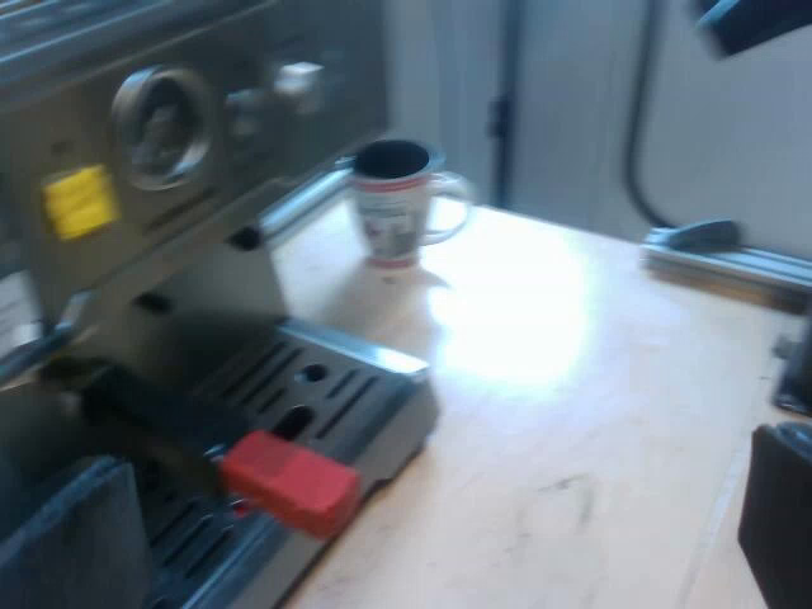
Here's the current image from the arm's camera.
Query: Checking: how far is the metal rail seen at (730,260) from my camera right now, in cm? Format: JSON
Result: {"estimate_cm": 67.0}
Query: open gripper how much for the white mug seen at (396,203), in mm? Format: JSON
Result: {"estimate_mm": 103}
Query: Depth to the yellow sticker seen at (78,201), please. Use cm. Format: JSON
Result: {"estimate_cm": 25.6}
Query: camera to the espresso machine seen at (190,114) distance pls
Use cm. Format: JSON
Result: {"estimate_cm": 29.0}
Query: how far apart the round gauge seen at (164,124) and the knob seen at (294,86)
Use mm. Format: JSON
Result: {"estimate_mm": 68}
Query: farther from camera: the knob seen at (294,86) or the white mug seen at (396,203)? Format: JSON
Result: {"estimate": "white mug"}
